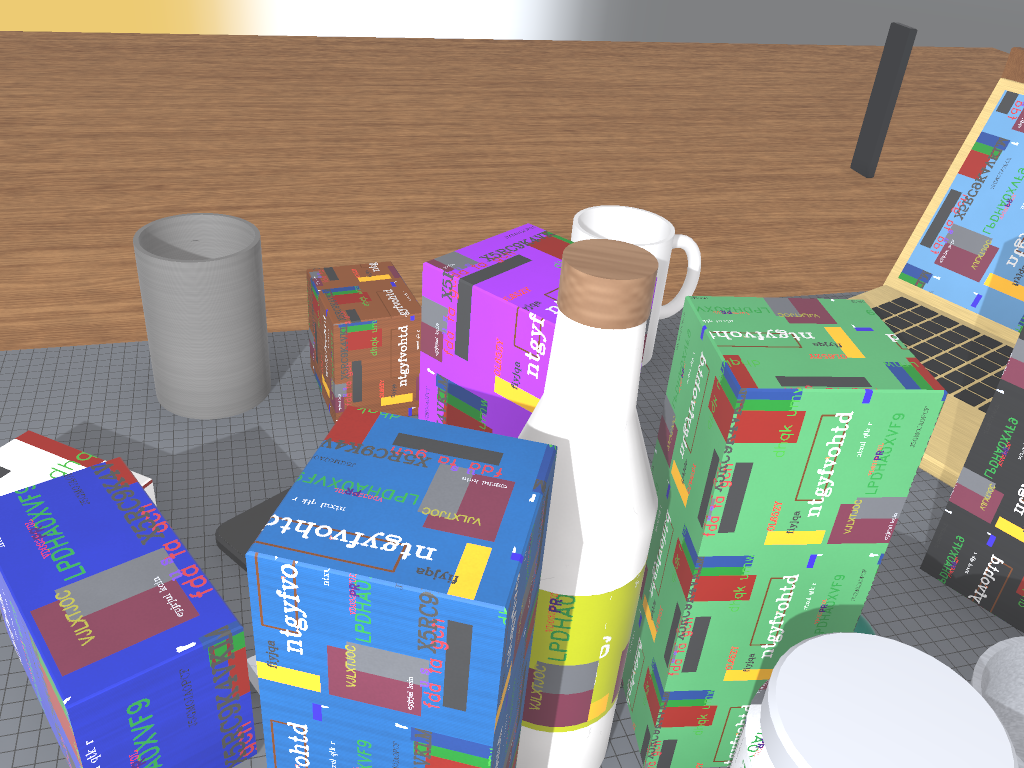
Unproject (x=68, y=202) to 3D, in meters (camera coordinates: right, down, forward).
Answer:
(-1.295, -0.530, 2.702)

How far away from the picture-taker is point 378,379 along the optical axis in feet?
1.920

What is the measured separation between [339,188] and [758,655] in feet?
9.101

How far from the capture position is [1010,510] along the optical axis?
47.2 cm

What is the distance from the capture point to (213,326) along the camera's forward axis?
1.828 feet

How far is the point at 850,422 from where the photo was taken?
306 mm

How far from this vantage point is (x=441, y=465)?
0.906 feet

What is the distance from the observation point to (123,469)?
0.421 m

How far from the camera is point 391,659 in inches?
9.78

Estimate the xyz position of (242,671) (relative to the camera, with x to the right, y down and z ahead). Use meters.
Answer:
(-0.105, 0.112, 0.361)

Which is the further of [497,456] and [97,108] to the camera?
[97,108]

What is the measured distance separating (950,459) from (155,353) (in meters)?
0.510

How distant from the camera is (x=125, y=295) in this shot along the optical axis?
2.260 meters

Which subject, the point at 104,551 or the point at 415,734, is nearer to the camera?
the point at 415,734

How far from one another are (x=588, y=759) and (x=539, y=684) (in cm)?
5.7

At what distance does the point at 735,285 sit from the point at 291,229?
1.273m

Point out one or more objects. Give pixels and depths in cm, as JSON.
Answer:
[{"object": "mug", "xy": [204, 313], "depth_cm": 55.1}, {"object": "box", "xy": [121, 627], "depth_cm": 34.5}]
